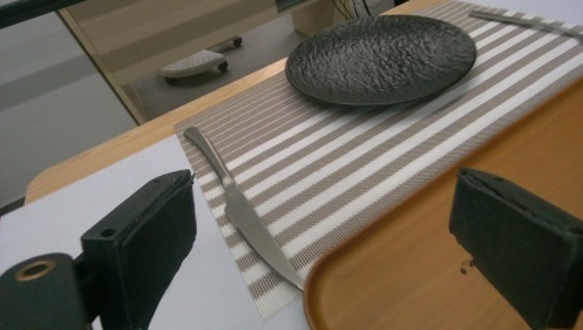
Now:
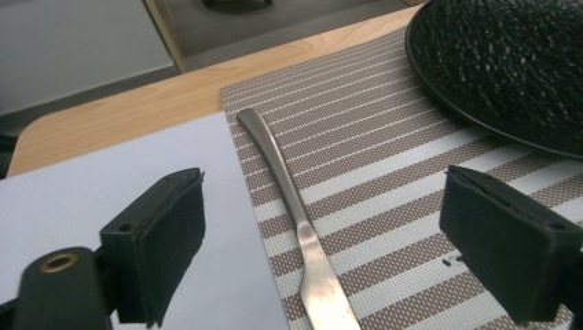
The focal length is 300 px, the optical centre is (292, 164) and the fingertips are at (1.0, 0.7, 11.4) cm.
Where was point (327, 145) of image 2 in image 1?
[243, 136]
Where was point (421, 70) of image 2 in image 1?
[293, 81]
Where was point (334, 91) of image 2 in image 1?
[248, 106]
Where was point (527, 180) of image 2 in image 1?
[361, 128]
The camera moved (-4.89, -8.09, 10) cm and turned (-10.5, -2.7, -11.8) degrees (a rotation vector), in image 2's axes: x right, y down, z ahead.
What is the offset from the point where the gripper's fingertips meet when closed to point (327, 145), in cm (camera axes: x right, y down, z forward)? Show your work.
Same point in image 1: (243, 136)
Lens distortion: small
Without the rotation = (243, 136) rotated by (10.5, 2.7, 11.8) degrees = (269, 71)
Disparity in y = 71 - 145 = -74 px
Pixels from centre = 71 - 164 = -93 px
Depth = (focal length * move down - pixels from centre * move ahead) / disparity = (300 * (-8.09) - (-93) * 10) / (-74) = (-2427 - (-930)) / (-74) = -1497 / (-74) = 20.2 cm
Right of the camera = (x - centre x) * depth / focal length = (327 - 292) * 20.2 / 300 = 2.4 cm
Down from the camera = (y - centre y) * depth / focal length = (145 - 164) * 20.2 / 300 = -1.3 cm
From the fingertips = (right, down, depth) - fingertips = (2.4, -1.3, 20.2) - (1.0, 0.7, 11.4) = (1.4, -2.0, 8.8) cm
If I closed now, would that point be between the fingertips? no
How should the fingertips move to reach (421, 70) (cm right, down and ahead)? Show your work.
Same point in image 1: (293, 81)
Lens distortion: small
Without the rotation = (293, 81) rotated by (10.5, 2.7, 11.8) degrees = (332, 22)
Disparity in x = 332 - 421 = -89 px
Pixels from centre = 332 - 292 = 40 px
Depth = (focal length * move right - pixels from centre * move ahead) / disparity = (300 * (-4.89) - 40 * 10) / (-89) = (-1467 - 400) / (-89) = -1867 / (-89) = 21.0 cm
Right of the camera = (x - centre x) * depth / focal length = (421 - 292) * 21.0 / 300 = 9.0 cm
Down from the camera = (y - centre y) * depth / focal length = (70 - 164) * 21.0 / 300 = -6.6 cm
From the fingertips = (right, down, depth) - fingertips = (9.0, -6.6, 21.0) - (1.0, 0.7, 11.4) = (8.0, -7.3, 9.6) cm
If I closed now, would that point be between the fingertips? no
